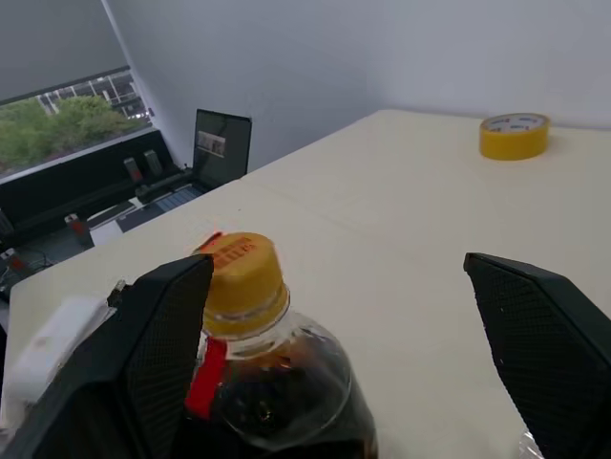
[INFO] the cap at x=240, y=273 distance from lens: 4 in.
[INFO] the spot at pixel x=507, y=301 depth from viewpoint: 3 in.
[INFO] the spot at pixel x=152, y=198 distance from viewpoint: 41 in.
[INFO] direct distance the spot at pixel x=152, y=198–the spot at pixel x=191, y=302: 41 in.
